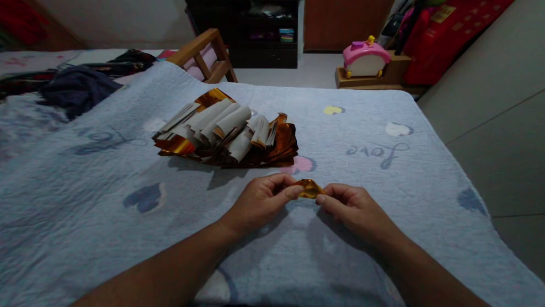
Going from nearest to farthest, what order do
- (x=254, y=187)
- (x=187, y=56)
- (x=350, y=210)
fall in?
(x=350, y=210)
(x=254, y=187)
(x=187, y=56)

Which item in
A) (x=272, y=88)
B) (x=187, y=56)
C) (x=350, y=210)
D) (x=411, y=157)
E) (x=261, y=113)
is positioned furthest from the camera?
(x=187, y=56)

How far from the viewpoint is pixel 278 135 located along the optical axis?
396 millimetres

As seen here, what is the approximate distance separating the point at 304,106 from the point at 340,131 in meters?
0.148

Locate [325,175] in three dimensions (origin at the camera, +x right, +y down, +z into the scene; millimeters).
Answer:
(108, 59, 345)

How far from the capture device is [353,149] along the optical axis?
0.371 m

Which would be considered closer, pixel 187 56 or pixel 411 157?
pixel 411 157

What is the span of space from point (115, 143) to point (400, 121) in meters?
0.667

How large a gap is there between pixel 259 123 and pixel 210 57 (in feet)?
2.680

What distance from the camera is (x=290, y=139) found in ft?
1.114

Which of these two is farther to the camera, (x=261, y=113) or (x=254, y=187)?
(x=261, y=113)

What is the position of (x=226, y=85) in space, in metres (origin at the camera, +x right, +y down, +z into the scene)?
(-0.160, -0.313, 0.577)

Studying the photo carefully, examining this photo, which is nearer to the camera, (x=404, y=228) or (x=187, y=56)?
(x=404, y=228)

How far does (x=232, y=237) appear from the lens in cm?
25.7

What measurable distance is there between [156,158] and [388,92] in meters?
0.697

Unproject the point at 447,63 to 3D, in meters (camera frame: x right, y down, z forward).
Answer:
(0.847, -0.570, 0.644)

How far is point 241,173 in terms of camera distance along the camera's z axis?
36.8cm

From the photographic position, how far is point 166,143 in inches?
12.34

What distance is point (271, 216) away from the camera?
25.6 centimetres

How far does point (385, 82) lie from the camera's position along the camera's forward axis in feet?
2.849

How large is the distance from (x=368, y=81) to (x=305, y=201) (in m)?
1.012

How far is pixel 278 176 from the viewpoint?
0.274 m

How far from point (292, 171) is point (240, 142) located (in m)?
0.131
